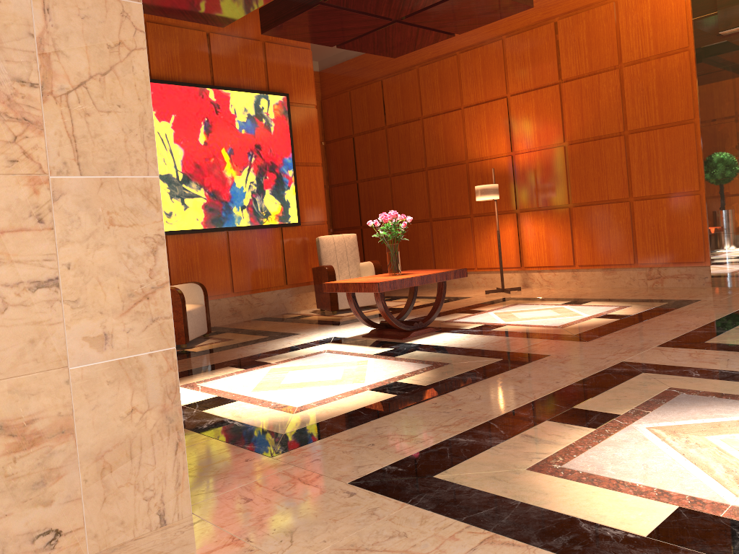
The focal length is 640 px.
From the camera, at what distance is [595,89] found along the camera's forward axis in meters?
7.91

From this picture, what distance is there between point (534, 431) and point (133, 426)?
168 cm

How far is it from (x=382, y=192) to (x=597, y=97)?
13.0 feet

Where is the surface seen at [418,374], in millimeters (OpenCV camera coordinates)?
(318, 795, 4119)

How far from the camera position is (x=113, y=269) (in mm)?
2096

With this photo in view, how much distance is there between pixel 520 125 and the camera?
8.71 metres

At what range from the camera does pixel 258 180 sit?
26.3 feet

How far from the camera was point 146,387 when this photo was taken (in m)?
2.16

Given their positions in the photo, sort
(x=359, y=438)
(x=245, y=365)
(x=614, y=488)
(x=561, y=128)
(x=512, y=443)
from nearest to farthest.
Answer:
(x=614, y=488) → (x=512, y=443) → (x=359, y=438) → (x=245, y=365) → (x=561, y=128)

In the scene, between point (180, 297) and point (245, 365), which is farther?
point (180, 297)

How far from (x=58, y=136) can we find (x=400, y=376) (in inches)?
106

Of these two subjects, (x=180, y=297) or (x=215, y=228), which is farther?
(x=215, y=228)

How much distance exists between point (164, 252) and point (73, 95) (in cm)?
58

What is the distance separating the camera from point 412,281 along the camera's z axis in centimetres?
547

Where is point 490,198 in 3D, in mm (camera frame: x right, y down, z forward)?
(1551, -676, 8202)

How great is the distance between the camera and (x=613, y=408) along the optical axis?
9.98ft

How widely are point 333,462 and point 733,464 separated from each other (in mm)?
1496

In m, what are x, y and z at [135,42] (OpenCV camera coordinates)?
(-0.80, -0.71, 2.18)

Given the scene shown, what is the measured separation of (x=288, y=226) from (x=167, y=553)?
656 centimetres

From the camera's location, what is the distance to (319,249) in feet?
26.9

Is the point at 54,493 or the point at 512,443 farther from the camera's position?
the point at 512,443

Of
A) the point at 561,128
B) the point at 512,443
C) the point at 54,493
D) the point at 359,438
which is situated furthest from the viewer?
the point at 561,128

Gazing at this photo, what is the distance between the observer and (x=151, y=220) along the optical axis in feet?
7.19
